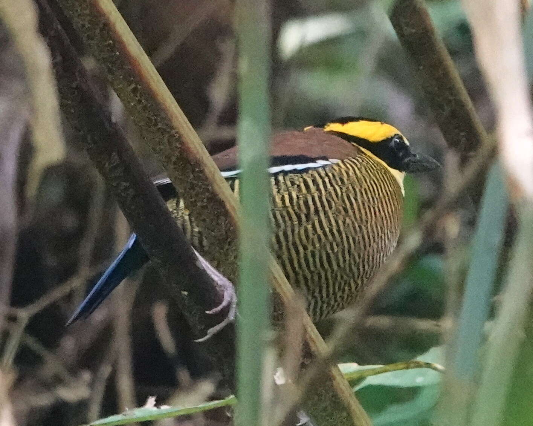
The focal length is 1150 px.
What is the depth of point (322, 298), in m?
0.558
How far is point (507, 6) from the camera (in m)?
0.284
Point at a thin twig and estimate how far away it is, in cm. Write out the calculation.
Pixel: (124, 330)
Edge pixels: (121, 213), (125, 408)
Apparent size = sqrt((125 - 121)**2 + (408 - 213)**2) = 195 px
Real size ~ 11.0 cm
Depth = focal length * real size / apparent size = 1150 * 11.0 / 195 = 64.9 cm
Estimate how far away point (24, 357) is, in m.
0.687
